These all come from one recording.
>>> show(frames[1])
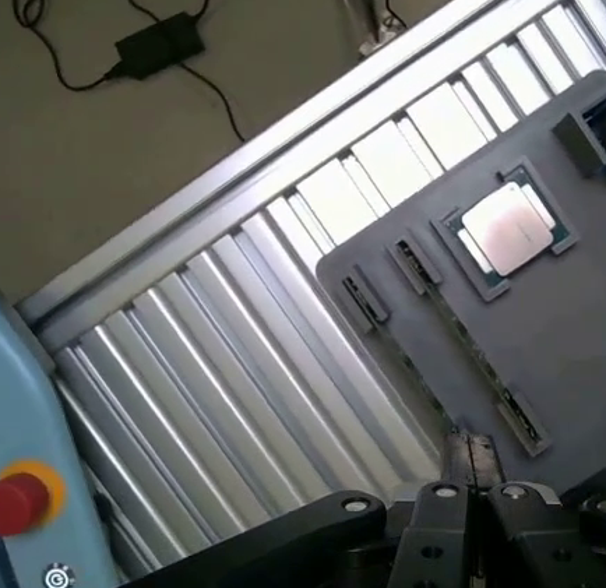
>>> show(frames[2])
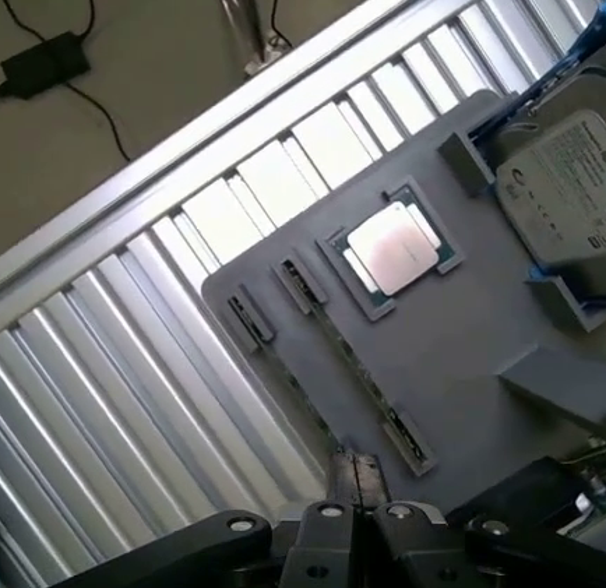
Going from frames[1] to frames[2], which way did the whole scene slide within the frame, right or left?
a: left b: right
a
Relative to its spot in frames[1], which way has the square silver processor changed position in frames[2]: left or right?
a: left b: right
a
